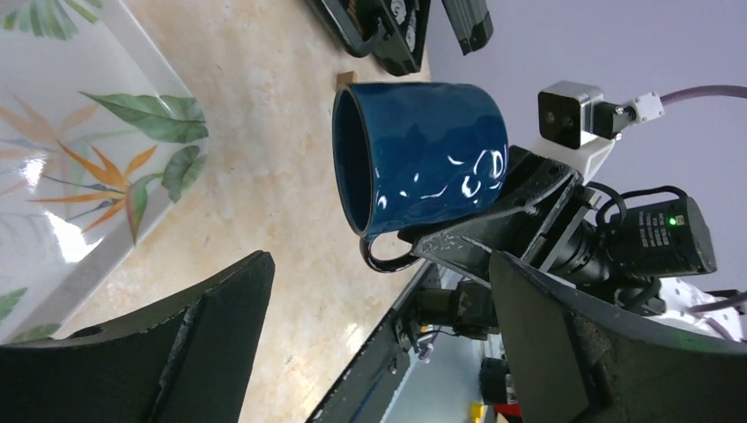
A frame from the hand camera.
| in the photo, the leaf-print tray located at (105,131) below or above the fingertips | Above |
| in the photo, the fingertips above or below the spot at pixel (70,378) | Above |
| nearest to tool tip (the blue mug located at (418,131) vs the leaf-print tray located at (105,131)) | The blue mug |
